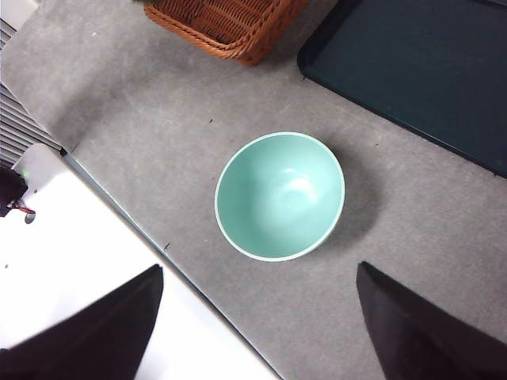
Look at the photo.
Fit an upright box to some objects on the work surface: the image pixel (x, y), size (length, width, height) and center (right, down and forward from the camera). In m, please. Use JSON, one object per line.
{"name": "mint green bowl", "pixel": [280, 195], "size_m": [0.118, 0.112, 0.051], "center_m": [0.028, 0.010, 0.342]}

